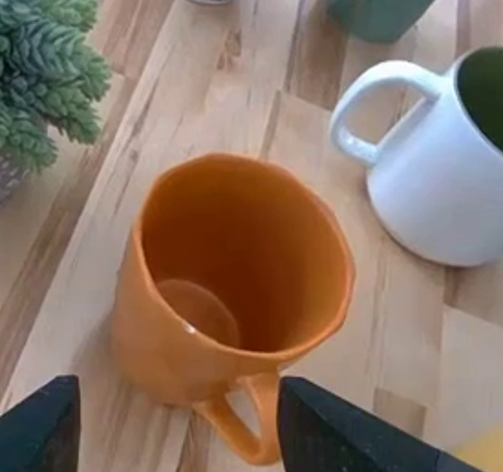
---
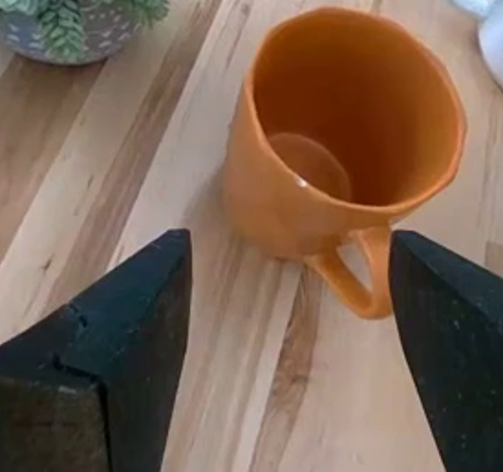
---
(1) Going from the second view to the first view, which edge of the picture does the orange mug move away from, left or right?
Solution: right
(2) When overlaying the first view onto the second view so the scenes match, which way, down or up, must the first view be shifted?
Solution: up
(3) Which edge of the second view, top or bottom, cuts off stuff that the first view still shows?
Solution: top
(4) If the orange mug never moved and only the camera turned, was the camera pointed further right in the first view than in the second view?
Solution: yes
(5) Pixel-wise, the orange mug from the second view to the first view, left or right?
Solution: left
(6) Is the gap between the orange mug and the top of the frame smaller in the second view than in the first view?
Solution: yes
